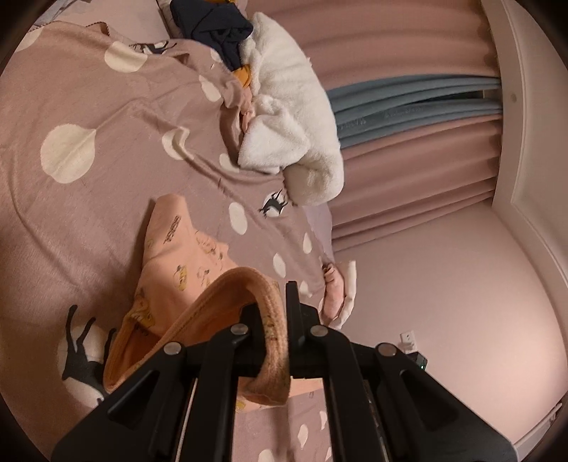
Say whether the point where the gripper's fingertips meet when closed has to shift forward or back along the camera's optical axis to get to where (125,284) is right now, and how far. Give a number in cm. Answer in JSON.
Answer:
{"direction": "forward", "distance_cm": 2.5}

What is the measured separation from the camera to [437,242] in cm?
141.5

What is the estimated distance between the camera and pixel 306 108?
461 mm

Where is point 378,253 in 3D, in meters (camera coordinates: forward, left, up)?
(1.641, -0.756, -0.172)

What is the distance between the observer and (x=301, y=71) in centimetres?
45.1

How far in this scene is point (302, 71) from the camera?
1.485 ft

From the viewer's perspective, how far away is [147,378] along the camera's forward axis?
0.164 feet

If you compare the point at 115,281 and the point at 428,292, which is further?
the point at 428,292

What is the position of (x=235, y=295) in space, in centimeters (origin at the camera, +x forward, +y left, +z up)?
(11.0, 2.6, -3.4)

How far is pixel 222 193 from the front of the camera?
388mm

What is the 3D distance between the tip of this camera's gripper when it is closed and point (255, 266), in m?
0.32

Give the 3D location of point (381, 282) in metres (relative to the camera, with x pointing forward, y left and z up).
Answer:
(1.454, -0.705, -0.371)

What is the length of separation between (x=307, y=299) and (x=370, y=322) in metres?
0.86

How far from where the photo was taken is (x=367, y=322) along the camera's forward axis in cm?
128.8

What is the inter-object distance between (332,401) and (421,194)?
5.807ft

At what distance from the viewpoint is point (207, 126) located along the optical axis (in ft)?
1.21

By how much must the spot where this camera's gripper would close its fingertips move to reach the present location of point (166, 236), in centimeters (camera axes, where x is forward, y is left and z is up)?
(5.4, 11.1, 3.1)

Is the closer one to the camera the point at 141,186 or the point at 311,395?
the point at 141,186

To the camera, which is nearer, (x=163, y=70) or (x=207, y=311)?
(x=207, y=311)

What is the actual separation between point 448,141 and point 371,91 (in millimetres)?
674

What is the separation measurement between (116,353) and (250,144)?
0.44m

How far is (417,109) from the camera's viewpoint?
3.290 ft

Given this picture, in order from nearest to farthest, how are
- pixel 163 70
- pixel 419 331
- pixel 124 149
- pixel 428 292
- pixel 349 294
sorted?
pixel 124 149, pixel 163 70, pixel 349 294, pixel 419 331, pixel 428 292

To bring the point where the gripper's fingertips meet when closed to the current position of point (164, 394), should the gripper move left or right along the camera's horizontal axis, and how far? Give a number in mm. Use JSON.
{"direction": "left", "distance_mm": 36}

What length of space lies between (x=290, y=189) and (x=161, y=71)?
1.511ft

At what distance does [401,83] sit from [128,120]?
1.39 metres

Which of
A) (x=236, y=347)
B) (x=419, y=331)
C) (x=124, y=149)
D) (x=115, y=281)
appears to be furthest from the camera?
(x=419, y=331)
